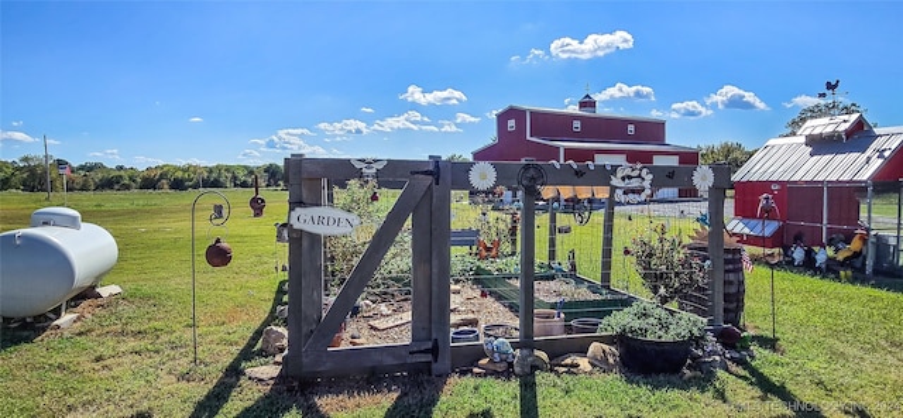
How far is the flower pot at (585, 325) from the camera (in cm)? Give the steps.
Edges: (569, 324), (601, 323)
True span ≈ 33.8 cm
Apparent span = sqrt((601 - 569)^2 + (324 - 323)^2) = 32 px
Focal length ≈ 520 px
Distance = focal length * true span / apparent span = 520 * 33.8 / 32 = 549.2 cm
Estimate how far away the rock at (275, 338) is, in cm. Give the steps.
Edges: (273, 325), (273, 354)
True span ≈ 29.4 cm
Apparent span = 354 - 325 = 29 px
Distance = focal length * true span / apparent span = 520 * 29.4 / 29 = 527.2 cm
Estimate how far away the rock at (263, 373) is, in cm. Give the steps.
Edges: (244, 373), (281, 369)
True span ≈ 32.8 cm
Apparent span = sqrt((281 - 244)^2 + (373 - 369)^2) = 37 px
Distance = focal length * true span / apparent span = 520 * 32.8 / 37 = 461.0 cm
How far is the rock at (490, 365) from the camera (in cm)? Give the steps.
Edges: (477, 362), (508, 370)
True span ≈ 29.4 cm
Apparent span = sqrt((508 - 477)^2 + (370 - 362)^2) = 32 px
Distance = focal length * true span / apparent span = 520 * 29.4 / 32 = 477.8 cm
